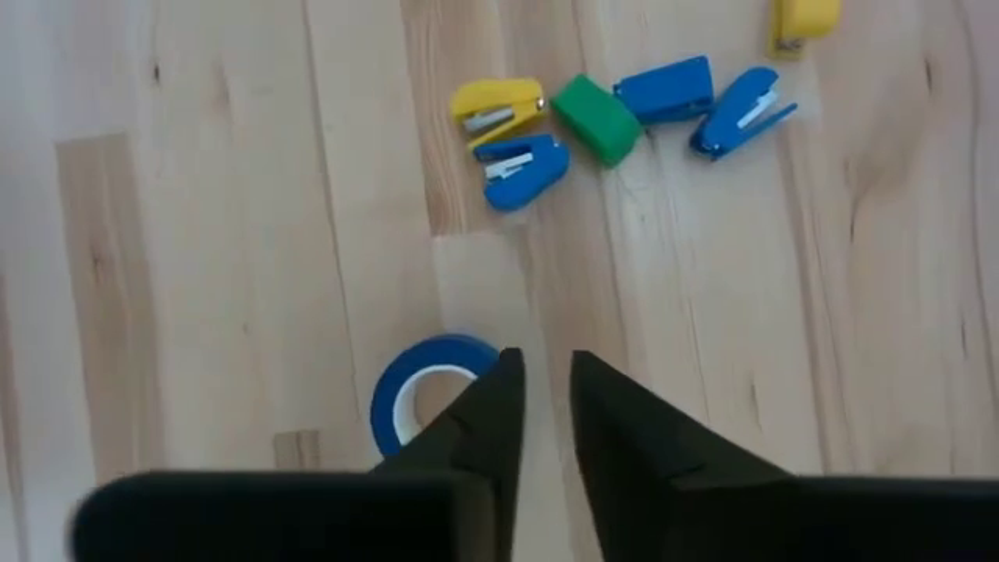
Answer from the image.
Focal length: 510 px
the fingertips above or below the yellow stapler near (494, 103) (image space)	below
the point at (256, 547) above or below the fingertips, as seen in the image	below
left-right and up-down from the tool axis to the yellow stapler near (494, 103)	left 0.013 m; up 0.051 m
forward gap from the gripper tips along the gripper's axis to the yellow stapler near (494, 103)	0.126 m
